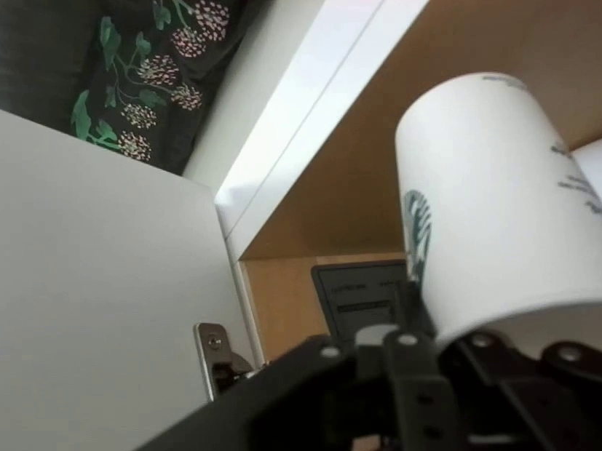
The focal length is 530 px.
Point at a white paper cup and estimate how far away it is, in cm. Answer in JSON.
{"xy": [525, 266], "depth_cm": 13.5}
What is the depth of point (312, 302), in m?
0.324
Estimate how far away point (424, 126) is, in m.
0.182
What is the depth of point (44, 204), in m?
0.223
